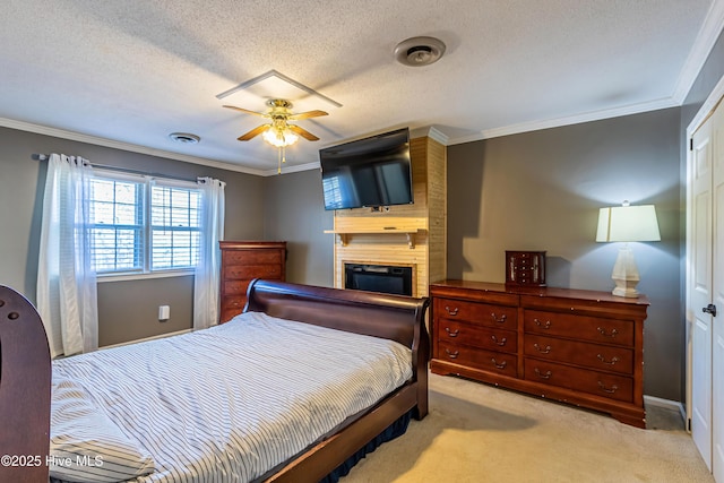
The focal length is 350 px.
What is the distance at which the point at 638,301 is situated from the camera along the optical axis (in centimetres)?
257

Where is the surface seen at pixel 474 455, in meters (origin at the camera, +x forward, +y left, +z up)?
(2.18, -0.71, -1.34)

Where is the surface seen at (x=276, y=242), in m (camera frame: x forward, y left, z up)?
(5.21, 1.28, -0.02)

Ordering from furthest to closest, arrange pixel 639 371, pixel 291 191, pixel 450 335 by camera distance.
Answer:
pixel 291 191
pixel 450 335
pixel 639 371

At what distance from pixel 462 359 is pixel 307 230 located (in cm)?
297

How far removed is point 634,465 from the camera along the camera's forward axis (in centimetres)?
208

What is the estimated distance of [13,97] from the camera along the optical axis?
283 cm

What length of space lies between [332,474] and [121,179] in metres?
4.11

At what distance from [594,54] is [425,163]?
1.72 m

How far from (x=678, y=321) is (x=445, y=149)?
8.47 ft

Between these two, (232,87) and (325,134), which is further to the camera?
(325,134)

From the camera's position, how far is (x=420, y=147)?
3695 millimetres

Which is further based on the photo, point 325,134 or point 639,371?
point 325,134

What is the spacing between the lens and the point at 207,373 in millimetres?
1964

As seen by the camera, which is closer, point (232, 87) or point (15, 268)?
point (232, 87)

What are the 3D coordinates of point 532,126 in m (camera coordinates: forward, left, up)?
(3.40, -1.66, 1.12)

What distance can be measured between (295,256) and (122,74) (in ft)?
11.1

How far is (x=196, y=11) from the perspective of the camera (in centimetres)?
177

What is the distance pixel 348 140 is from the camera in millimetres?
4070

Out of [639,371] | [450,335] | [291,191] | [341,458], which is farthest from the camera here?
[291,191]

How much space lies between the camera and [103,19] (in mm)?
1839

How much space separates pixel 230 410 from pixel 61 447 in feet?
1.98

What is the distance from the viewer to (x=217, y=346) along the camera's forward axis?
2445mm
